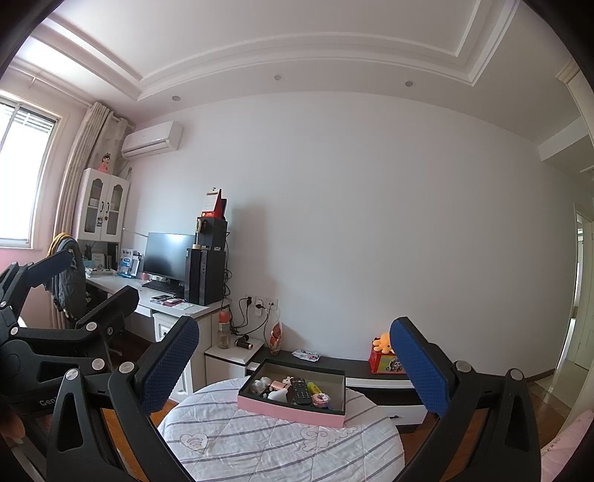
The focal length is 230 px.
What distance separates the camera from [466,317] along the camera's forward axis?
137.4 centimetres

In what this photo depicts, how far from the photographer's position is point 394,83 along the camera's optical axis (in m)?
1.352

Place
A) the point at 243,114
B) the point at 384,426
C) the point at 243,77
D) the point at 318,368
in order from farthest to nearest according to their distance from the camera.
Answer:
the point at 243,114 > the point at 243,77 > the point at 318,368 > the point at 384,426

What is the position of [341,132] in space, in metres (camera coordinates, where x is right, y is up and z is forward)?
(0.392, 0.968, 1.619)

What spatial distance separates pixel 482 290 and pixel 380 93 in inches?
73.64

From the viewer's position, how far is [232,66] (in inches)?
53.95

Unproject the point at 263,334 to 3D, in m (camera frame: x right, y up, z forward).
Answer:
(-0.223, -0.607, 1.653)

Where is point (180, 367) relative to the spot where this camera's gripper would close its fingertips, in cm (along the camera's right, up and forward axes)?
(-5.3, -1.6, -4.2)

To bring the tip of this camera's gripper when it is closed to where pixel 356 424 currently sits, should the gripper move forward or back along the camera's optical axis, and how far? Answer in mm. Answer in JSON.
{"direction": "forward", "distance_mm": 331}

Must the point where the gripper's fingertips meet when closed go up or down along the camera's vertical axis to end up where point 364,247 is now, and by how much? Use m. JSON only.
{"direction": "up", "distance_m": 0.080}

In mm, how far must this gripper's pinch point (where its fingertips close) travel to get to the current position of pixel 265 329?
1628

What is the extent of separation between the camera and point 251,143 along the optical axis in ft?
5.749

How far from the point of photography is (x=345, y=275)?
1573mm

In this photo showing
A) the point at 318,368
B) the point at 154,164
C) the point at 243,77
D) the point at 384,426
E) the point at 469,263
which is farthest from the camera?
the point at 154,164

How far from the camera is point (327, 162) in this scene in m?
1.631

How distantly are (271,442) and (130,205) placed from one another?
8.367 ft

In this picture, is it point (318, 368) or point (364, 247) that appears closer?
point (318, 368)

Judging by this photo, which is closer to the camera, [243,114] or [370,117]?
[370,117]

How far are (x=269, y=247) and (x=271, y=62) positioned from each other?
149.0 centimetres

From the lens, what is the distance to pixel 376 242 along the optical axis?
1542 mm

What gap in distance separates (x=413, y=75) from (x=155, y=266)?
262.3cm

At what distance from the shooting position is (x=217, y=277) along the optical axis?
5.069 ft

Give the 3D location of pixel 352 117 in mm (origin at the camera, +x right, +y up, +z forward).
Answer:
(499, 1132, 1605)

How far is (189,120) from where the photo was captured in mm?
1910

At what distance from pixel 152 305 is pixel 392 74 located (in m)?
2.404

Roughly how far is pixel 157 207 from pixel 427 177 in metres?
2.403

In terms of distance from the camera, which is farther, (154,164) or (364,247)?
(154,164)
